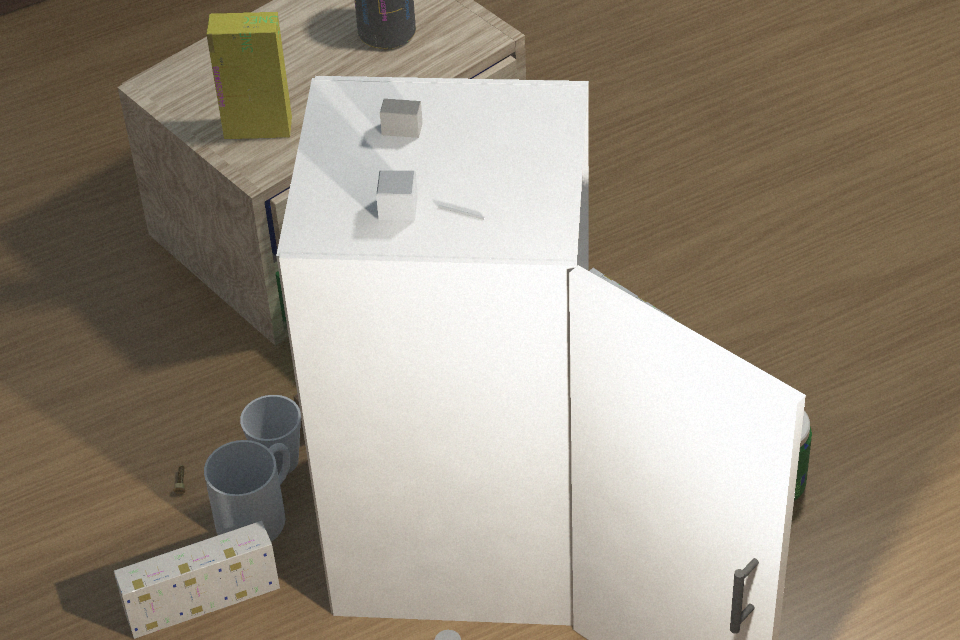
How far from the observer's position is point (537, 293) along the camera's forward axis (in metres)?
2.18

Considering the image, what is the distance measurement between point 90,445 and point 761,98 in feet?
3.82

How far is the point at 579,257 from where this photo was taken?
2536mm

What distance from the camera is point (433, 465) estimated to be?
7.868 feet

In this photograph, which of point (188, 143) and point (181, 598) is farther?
point (188, 143)

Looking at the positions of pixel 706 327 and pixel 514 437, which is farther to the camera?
pixel 706 327

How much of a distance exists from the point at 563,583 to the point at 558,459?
233 millimetres

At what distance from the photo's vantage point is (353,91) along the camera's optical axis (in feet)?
7.70

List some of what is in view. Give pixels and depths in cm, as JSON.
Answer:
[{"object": "mug", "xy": [244, 477], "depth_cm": 273.7}]

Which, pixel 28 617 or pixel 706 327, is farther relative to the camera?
pixel 706 327

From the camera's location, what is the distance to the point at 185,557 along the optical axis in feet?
8.48

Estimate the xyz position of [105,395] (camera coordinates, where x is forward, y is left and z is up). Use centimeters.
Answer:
(289.5, 51.2, -10.3)

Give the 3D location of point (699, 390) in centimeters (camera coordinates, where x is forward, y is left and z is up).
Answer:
(210.9, -21.9, -7.0)

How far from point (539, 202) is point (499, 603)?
0.60m

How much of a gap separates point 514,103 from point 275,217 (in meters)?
0.56

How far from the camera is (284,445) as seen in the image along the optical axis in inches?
106.79

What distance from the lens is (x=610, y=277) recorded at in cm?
301.2

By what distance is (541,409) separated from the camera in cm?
231.3
